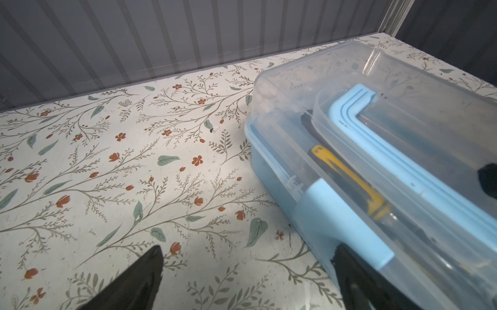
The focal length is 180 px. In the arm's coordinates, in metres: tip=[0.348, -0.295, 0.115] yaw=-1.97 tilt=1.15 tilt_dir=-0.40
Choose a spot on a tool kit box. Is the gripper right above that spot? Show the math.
Tool kit box: at (373, 141)
Where the gripper would land: (249, 280)
Offset right in the image ≈ 0.082 m
Offset up in the image ≈ 0.055 m
Image right, in the arm's axes = (cos(yaw), sin(yaw)) = (cos(-1.97), sin(-1.97)) = (-0.389, -0.921)
Image up, in the arm's axes = (-sin(yaw), cos(yaw)) = (0.921, -0.389)
Move = offset right · image right + offset up · image up = 0.082 · (-0.389, -0.921) + 0.055 · (0.921, -0.389) = (0.019, -0.097) m
New position = tip + move = (0.348, -0.295) + (0.019, -0.097) = (0.367, -0.392) m
Distance to move = √(0.019² + (-0.097)²) = 0.099 m
Lined up (within 0.02 m)? 0.099 ≥ 0.02, so no
